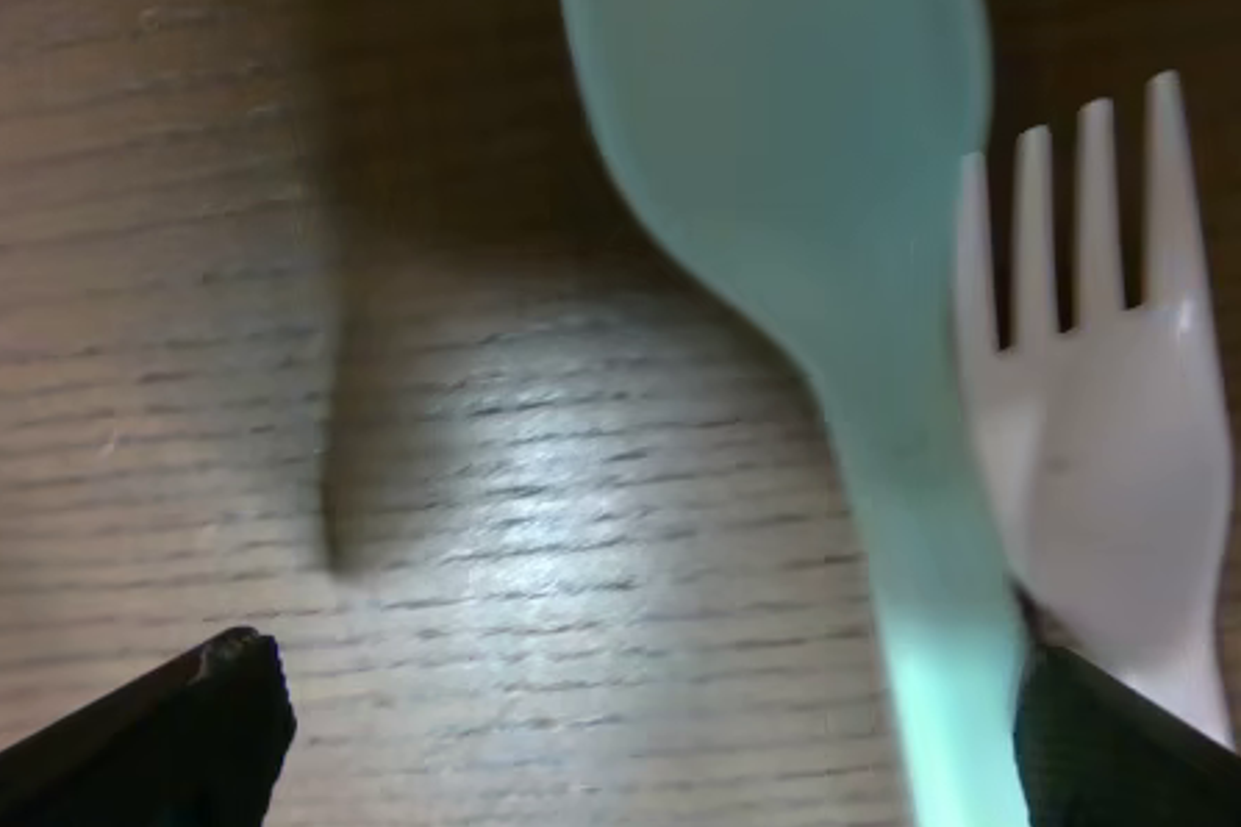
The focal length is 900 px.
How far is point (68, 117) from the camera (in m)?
0.088
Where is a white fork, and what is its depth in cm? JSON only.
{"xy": [1095, 401], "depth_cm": 9.0}
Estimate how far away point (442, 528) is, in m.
0.105
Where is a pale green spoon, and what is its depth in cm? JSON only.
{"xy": [773, 4], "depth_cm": 7.8}
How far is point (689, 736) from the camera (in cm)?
11.5
